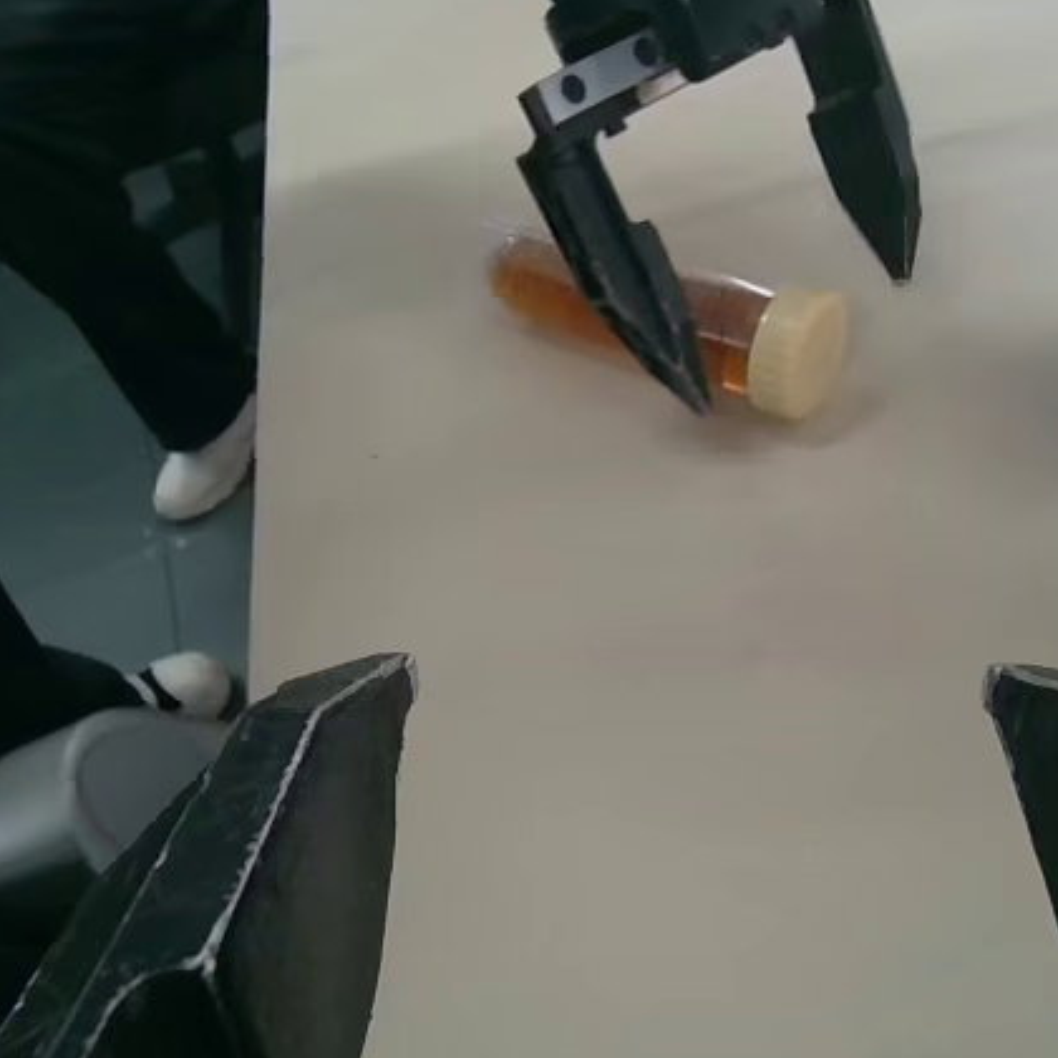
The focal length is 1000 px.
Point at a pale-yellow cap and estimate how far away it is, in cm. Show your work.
Pixel: (799, 346)
Opposite edges: (783, 415), (813, 293)
Size in the image = √((813 − 783)² + (415 − 293)²) = 126 px
Real size ≈ 3.0 cm
Depth = focal length × real size ÷ size in the image = 1000 × 3.0 ÷ 126 = 23.8 cm
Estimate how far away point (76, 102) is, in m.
0.941
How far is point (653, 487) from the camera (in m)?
0.257
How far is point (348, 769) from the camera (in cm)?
7.8
